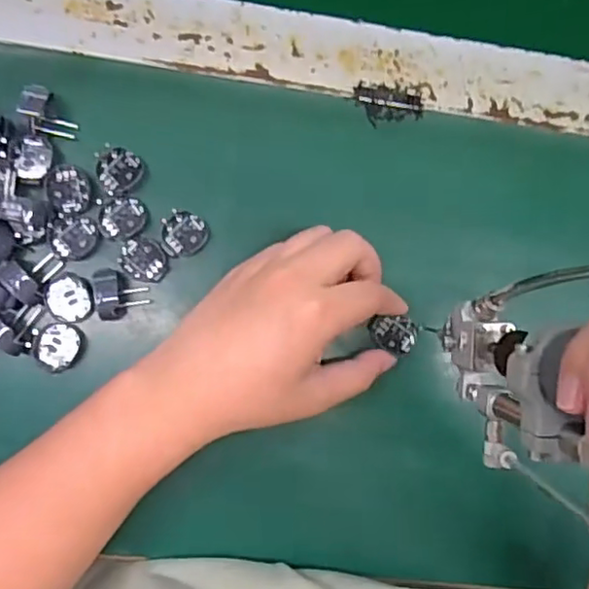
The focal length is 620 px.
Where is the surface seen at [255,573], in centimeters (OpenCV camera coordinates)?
(-2.2, 15.9, 35.2)

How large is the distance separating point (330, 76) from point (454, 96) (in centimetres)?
8.1

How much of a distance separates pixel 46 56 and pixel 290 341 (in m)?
0.229

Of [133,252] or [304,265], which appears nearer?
[304,265]

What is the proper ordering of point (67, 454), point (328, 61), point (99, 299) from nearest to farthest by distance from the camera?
1. point (67, 454)
2. point (99, 299)
3. point (328, 61)

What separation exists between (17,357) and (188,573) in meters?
0.159

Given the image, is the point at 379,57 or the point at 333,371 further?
the point at 379,57

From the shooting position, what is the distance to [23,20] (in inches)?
14.60

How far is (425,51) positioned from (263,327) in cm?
21.5

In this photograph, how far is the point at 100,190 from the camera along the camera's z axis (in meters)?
0.363

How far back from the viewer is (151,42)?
1.246ft

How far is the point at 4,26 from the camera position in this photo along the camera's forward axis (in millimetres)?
370

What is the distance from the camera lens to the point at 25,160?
0.365m

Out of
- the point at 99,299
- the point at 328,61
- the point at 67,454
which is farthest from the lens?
the point at 328,61

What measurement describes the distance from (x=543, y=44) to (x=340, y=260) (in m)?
0.295

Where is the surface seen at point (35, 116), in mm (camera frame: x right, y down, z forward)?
(-146, -100, 348)

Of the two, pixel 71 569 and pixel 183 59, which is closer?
pixel 71 569

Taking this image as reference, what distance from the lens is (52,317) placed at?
1.186 feet

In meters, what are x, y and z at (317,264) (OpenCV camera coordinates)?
(0.012, -0.016, 0.332)

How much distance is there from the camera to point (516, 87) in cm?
40.0

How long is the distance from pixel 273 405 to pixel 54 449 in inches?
4.43

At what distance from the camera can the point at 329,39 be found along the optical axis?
0.391 metres

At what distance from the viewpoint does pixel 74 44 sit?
14.70 inches
